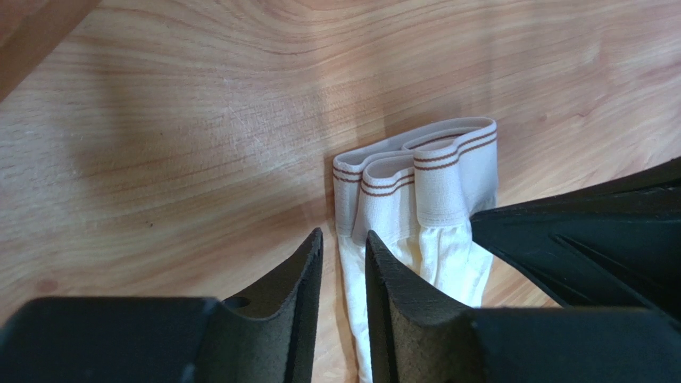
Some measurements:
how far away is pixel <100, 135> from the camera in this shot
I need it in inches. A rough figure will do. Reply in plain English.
Seen from the camera, pixel <100, 135> lies at a depth of 4 in.
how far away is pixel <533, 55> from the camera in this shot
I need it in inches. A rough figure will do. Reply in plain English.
Seen from the camera, pixel <533, 55> lies at a depth of 8 in.
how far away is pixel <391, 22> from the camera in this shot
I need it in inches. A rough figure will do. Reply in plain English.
Seen from the camera, pixel <391, 22> lies at a depth of 6 in.
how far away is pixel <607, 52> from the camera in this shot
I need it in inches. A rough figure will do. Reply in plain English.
Seen from the camera, pixel <607, 52> lies at a depth of 10 in.
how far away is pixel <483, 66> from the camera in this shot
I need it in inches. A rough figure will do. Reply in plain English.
Seen from the camera, pixel <483, 66> lies at a depth of 7 in.
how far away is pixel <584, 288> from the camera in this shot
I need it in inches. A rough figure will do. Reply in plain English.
Seen from the camera, pixel <584, 288> lies at a depth of 6 in.
